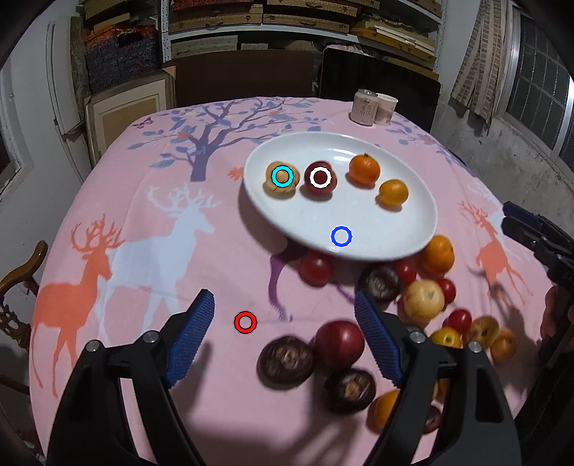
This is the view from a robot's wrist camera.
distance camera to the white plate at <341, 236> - 23.1 cm
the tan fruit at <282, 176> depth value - 24.3 cm
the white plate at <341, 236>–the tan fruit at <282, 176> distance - 9.4 cm
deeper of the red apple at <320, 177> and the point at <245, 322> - the red apple at <320, 177>
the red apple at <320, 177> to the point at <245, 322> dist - 17.1 cm
